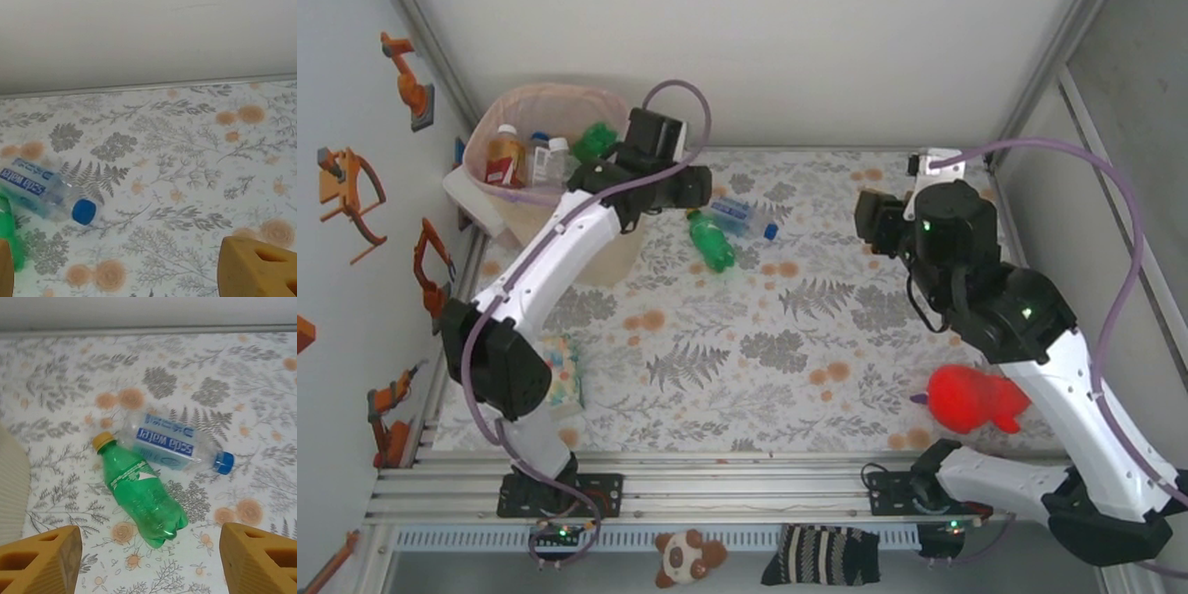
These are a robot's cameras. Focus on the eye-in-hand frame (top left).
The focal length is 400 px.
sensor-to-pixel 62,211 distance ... 57.6 cm
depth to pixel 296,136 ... 61.5 cm
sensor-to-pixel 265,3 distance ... 63.7 cm
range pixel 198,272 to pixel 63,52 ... 44.6 cm
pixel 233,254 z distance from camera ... 8.8 cm
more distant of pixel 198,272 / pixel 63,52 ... Pixel 63,52
